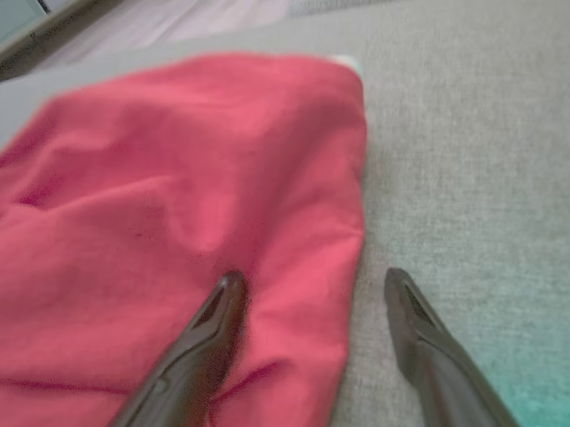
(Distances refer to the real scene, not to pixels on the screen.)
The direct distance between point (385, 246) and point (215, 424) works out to 6.6 centimetres.
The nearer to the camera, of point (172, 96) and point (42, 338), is point (42, 338).
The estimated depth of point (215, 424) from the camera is 7.7 centimetres.
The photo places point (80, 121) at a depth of 11.1 centimetres.
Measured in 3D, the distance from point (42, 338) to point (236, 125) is 7.1 centimetres.
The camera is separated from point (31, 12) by 192.7 centimetres.
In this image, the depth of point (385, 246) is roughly 10.4 centimetres.
